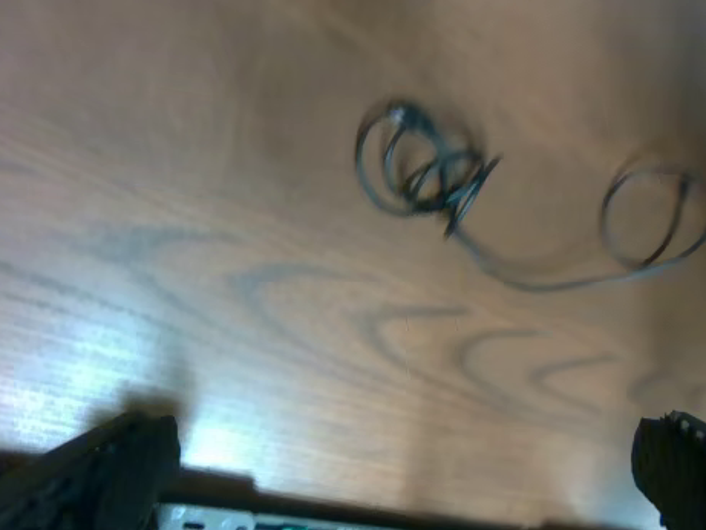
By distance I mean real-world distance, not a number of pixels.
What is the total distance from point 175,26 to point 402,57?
0.180 m

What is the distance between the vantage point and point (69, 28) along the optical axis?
1.203 ft

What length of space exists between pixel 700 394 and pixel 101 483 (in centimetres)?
67.5

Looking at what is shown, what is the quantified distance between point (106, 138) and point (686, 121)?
0.578 metres

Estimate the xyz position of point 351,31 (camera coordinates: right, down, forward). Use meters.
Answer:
(0.000, -0.195, 0.417)

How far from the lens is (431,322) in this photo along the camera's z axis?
0.457m

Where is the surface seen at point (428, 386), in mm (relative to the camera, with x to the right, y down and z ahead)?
(71, 114, 461)

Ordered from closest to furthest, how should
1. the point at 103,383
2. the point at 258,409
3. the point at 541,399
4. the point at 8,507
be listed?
the point at 8,507 → the point at 103,383 → the point at 258,409 → the point at 541,399

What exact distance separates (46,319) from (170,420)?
0.114 metres

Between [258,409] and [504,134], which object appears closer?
[258,409]

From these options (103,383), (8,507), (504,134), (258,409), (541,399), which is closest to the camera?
(8,507)

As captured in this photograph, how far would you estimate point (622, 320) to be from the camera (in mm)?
518

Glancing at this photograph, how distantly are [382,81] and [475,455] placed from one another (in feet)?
1.191

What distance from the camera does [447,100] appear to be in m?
0.444

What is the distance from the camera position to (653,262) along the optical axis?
523 mm

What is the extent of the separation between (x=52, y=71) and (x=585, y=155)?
0.463m

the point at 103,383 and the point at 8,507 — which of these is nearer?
the point at 8,507

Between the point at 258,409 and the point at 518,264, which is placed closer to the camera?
the point at 258,409

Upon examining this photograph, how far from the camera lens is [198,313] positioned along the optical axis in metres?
0.404

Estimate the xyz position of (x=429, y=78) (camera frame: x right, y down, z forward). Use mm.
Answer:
(69, -166, 438)

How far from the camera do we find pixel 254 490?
427 millimetres

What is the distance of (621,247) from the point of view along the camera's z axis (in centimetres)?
51.0

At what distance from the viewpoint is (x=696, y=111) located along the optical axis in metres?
0.524
